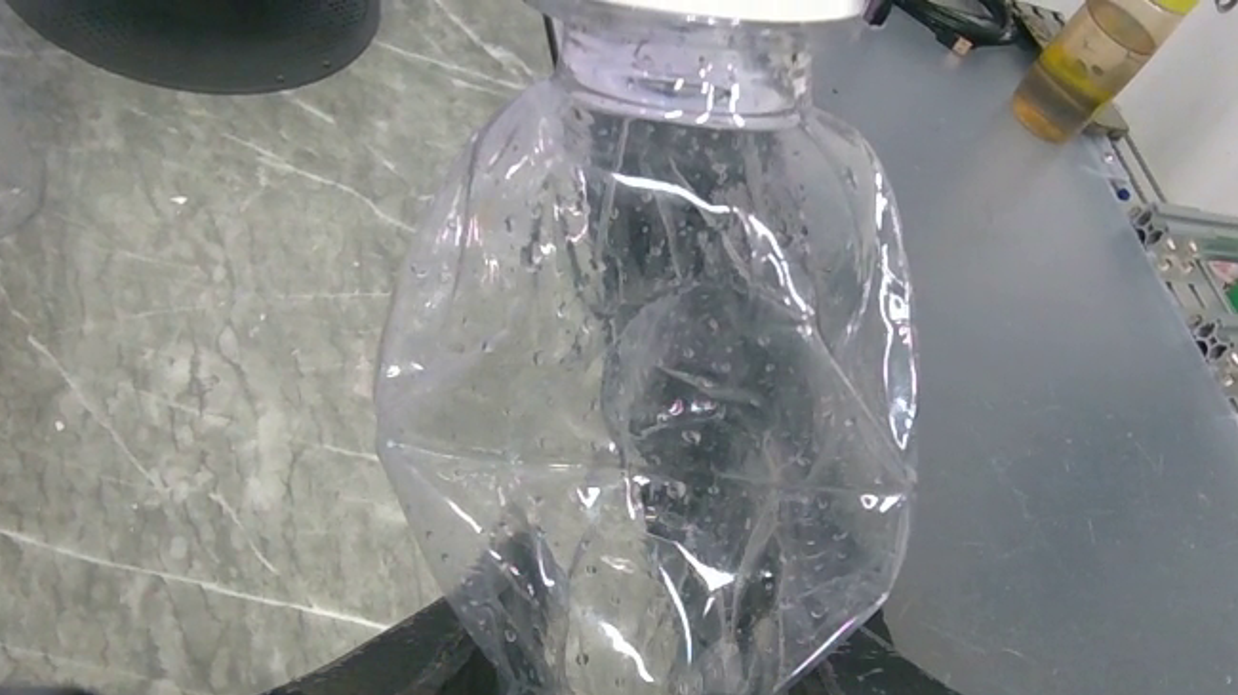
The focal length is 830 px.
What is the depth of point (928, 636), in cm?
44.3
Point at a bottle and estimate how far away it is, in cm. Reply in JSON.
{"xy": [644, 385], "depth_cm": 8.1}
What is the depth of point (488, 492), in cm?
8.4
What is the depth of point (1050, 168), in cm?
71.8
